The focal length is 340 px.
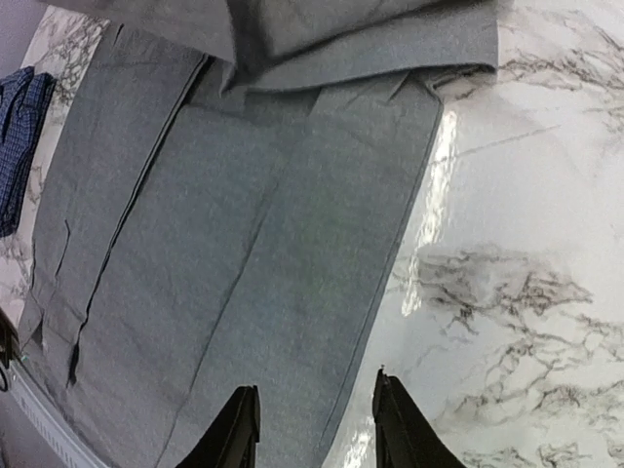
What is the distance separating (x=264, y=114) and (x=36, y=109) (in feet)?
1.172

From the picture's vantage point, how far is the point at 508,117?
0.140m

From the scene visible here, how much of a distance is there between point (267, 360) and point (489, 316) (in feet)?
0.386

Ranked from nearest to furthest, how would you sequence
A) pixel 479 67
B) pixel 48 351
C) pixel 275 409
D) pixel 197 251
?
pixel 479 67 < pixel 275 409 < pixel 197 251 < pixel 48 351

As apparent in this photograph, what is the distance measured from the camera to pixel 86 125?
258 mm

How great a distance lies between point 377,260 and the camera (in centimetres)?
16.0

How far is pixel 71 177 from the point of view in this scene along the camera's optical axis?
10.18 inches

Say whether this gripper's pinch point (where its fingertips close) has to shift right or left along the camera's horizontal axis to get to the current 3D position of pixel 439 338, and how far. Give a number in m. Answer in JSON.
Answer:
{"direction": "right", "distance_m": 0.063}

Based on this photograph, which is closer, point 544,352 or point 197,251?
point 544,352

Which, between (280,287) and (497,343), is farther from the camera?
(280,287)

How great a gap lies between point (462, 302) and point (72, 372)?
328 millimetres

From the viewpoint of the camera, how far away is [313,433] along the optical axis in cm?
16.2

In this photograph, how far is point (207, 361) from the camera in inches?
7.50

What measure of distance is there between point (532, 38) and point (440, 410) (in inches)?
8.06

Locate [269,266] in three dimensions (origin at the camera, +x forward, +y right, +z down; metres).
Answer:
(0.180, -0.019, 0.019)

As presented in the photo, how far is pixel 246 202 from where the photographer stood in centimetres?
18.6

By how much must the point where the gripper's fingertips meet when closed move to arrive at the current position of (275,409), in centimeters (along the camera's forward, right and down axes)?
(7.8, -1.7, 4.8)

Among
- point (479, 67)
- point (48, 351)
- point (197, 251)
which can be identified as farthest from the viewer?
point (48, 351)

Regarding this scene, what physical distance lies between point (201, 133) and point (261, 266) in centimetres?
9.5

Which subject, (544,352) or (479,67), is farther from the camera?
(479,67)

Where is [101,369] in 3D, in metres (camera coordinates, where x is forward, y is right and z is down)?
(0.229, -0.168, 0.114)

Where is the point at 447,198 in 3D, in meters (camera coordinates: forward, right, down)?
(0.150, 0.068, -0.016)

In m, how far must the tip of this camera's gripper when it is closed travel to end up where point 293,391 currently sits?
0.083

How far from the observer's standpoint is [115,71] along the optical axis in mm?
253

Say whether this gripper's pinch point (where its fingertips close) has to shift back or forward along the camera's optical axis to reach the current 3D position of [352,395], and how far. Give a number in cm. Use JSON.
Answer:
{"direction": "forward", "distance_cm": 6.4}

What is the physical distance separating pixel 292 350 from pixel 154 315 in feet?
0.338

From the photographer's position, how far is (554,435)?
0.376 ft
